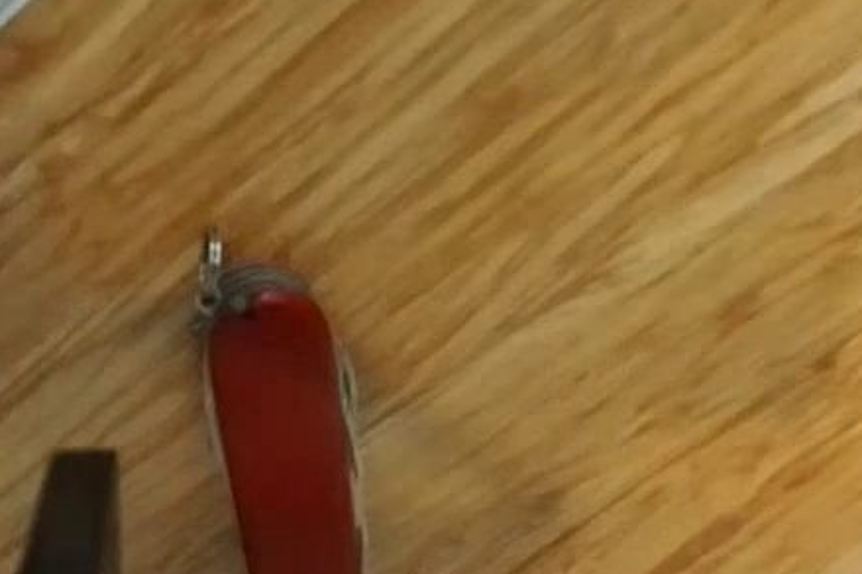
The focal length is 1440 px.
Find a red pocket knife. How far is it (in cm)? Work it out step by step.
Location: (277, 378)
Edges: (229, 479), (356, 463)
Apparent size = sqrt((356 - 229)**2 + (479 - 463)**2) = 128 px
Real size ~ 2.1 cm
Depth = focal length * real size / apparent size = 1440 * 2.1 / 128 = 23.6 cm
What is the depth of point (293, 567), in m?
0.247
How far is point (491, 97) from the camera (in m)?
0.226
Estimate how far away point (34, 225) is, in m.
0.231
